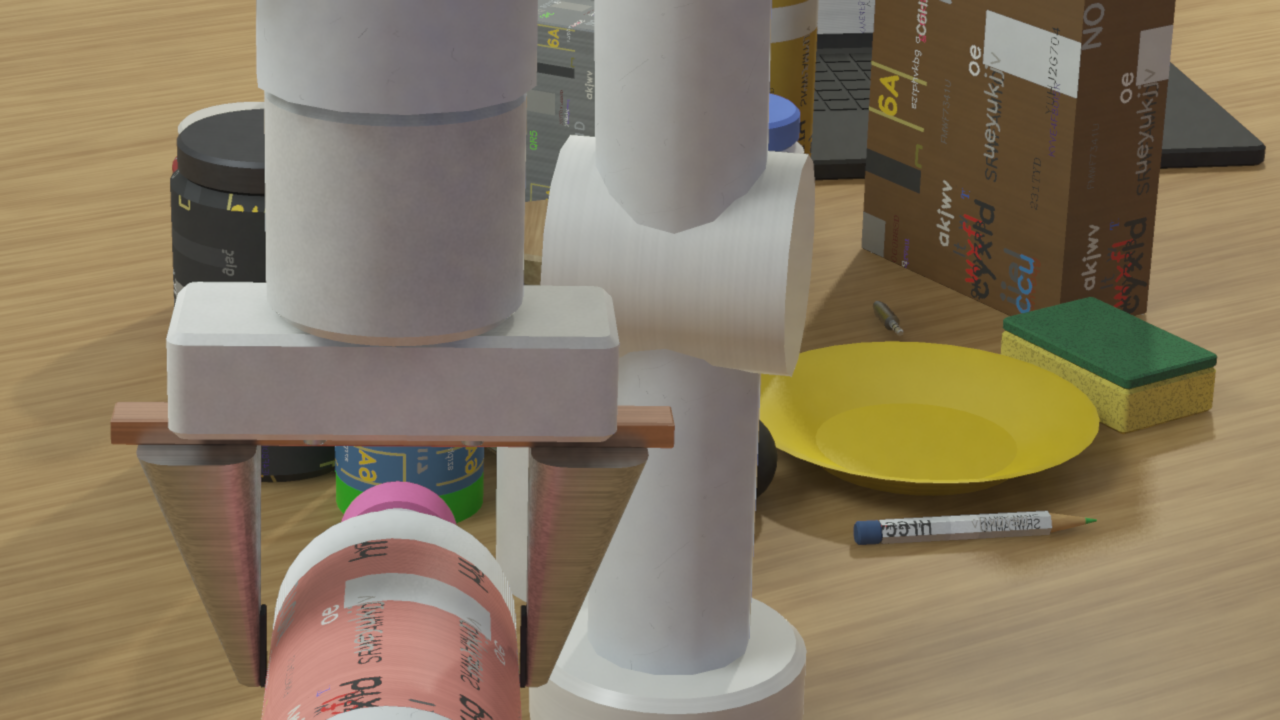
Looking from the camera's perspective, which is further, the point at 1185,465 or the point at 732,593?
the point at 1185,465

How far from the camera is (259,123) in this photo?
133.7cm

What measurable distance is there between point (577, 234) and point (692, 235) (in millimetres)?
39

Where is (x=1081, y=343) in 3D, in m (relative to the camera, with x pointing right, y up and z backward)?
(0.205, 0.008, -1.443)

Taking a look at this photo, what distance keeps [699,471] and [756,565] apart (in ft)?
0.663

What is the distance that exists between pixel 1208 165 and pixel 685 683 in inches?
30.27

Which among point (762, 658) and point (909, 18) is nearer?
point (762, 658)

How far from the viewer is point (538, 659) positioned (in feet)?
2.298

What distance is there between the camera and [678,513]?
1.092 m

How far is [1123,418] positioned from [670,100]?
0.455 metres

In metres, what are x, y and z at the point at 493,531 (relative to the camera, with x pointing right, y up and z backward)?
(-0.062, -0.072, -1.305)

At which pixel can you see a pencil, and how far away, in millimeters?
(963,527), 1304 millimeters

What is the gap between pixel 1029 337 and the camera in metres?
1.456

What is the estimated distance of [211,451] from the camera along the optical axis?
0.674m

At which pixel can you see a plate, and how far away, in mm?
[925, 416], 1421 mm

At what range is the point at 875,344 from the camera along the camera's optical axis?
1.456 m

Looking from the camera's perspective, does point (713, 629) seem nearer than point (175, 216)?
Yes

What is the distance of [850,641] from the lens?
4.003ft

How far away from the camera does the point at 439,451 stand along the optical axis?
1.293m
